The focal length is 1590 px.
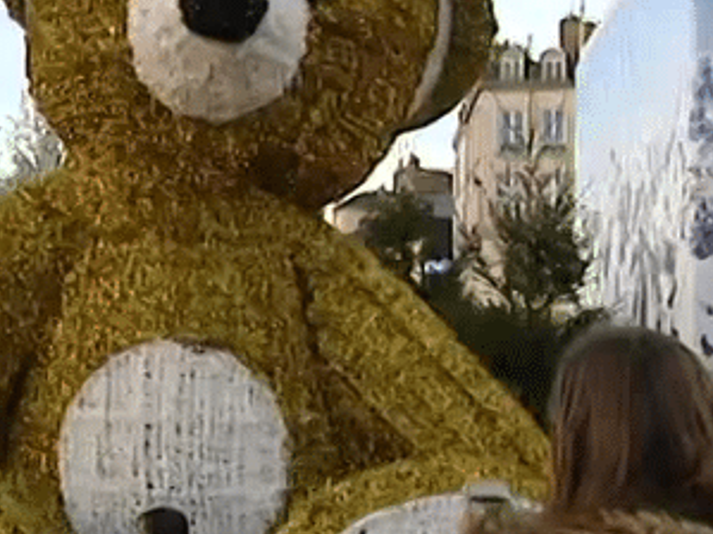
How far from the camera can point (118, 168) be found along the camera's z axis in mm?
3803

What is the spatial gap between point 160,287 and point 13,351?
0.42 m

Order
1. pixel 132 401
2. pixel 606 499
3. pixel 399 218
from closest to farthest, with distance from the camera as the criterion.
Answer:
1. pixel 606 499
2. pixel 132 401
3. pixel 399 218

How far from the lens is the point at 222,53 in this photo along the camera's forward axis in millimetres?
3533

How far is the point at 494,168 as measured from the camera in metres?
27.7

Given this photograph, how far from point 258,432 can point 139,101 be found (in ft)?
2.68

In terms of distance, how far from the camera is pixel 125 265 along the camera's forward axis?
3.76 m

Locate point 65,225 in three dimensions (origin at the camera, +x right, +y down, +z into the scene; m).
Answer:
(-0.71, -0.10, 3.87)

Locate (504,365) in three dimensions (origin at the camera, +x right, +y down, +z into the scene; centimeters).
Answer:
(79, 53, 863)

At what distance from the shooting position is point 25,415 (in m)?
3.77

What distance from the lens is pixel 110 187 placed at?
3.82 metres

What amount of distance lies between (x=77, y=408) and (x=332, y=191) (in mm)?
843

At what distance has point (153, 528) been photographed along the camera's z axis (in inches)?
133

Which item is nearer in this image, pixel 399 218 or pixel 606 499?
pixel 606 499

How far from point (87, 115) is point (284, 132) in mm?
475

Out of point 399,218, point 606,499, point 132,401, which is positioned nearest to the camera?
point 606,499

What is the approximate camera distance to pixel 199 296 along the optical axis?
12.1 ft

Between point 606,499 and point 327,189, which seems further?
point 327,189

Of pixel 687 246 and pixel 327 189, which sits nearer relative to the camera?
pixel 327 189

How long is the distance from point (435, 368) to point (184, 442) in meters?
0.62

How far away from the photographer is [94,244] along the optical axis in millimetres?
3855

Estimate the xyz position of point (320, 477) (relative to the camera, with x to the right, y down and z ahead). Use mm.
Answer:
(-84, 490, 3705)

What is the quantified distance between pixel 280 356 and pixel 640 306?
9014 millimetres
